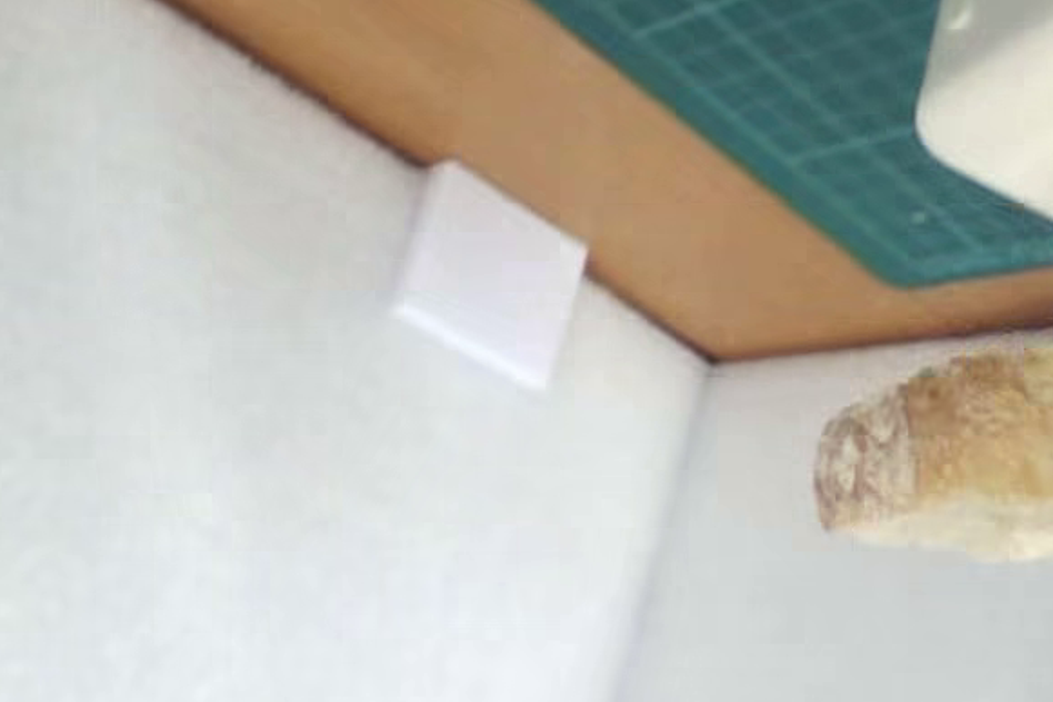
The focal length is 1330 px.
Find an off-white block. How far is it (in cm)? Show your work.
Location: (495, 267)
Edge pixels: (452, 347), (525, 209)
Apparent size = √((525 − 452)² + (347 − 209)²) = 156 px
Physical size ≈ 6.9 cm
Depth = focal length × physical size ÷ apparent size = 1330 × 6.9 ÷ 156 = 58.8 cm
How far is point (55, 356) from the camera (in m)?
0.45
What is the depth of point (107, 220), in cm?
46.3
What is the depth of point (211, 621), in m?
0.48
